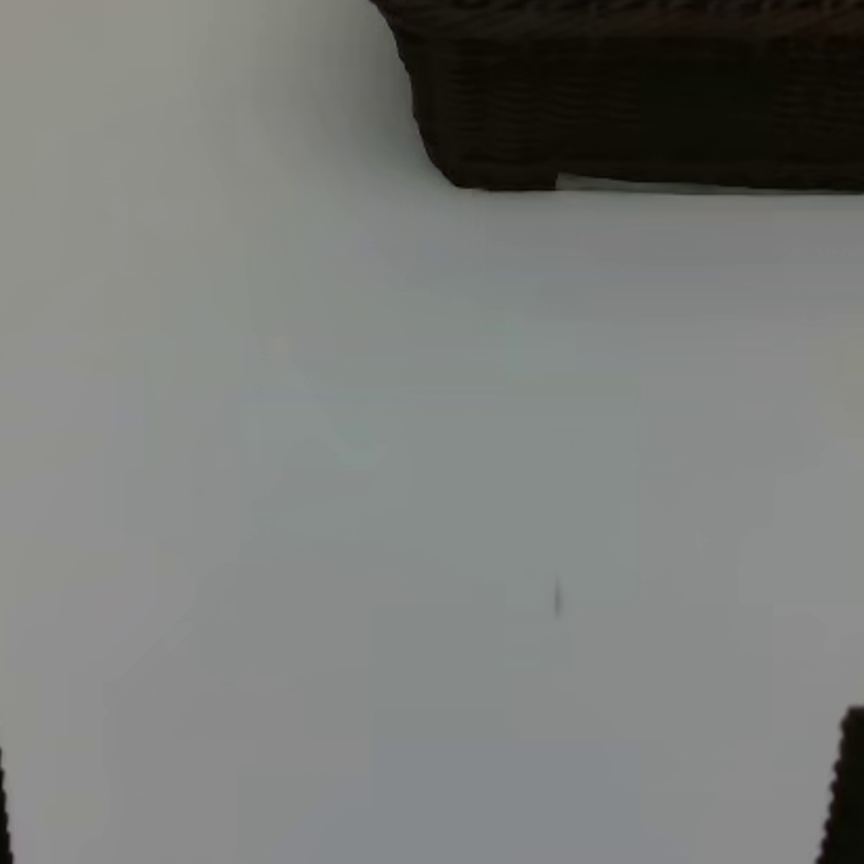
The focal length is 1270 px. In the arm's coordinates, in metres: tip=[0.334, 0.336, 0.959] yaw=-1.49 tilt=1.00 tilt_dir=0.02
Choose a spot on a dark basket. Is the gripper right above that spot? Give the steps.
Dark basket: pixel (707, 91)
Where the gripper would land: below the picture
Offset right in the picture ≈ 0.138 m
Offset up in the picture ≈ 0.327 m
Picture right, in the arm's axes = (cos(yaw), sin(yaw)) = (cos(-1.49), sin(-1.49)) = (0.081, -0.997)
Picture up, in the arm's axes = (-sin(yaw), cos(yaw)) = (0.997, 0.081)
Move = offset right × picture right + offset up × picture up = 0.138 × (0.081, -0.997) + 0.327 × (0.997, 0.081) = (0.337, -0.111) m
New position = tip + move = (0.334, 0.336) + (0.337, -0.111) = (0.671, 0.225) m
Distance to move = √(0.337² + (-0.111)²) = 0.355 m
Lined up (within 0.02 m)? 0.355 ≥ 0.02, so no
